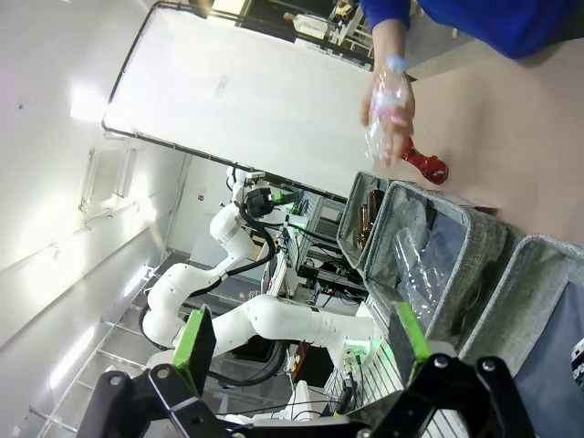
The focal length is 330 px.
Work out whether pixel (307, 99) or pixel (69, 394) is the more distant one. pixel (69, 394)
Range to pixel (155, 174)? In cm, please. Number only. 401
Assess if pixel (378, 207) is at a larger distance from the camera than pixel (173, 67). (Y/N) N
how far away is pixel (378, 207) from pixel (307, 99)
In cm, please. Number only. 132
